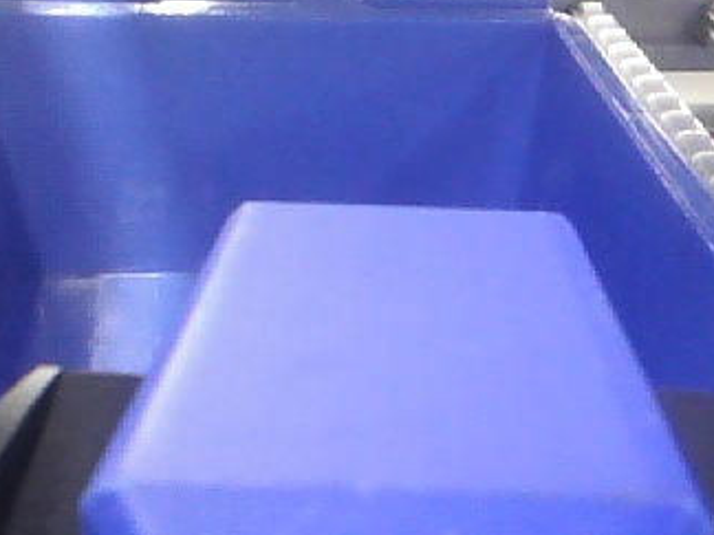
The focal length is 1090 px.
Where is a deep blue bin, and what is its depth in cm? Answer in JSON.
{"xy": [36, 181], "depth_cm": 61.5}
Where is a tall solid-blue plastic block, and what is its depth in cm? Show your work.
Pixel: (393, 500)
Edge pixels: (87, 499), (697, 499)
Apparent size = 697 - 87 = 610 px
Physical size ~ 4.1 cm
Distance from the camera = focal length * physical size / apparent size = 1090 * 4.1 / 610 = 7.3 cm
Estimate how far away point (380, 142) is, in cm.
62.7
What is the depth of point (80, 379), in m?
0.116
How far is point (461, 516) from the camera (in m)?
0.071
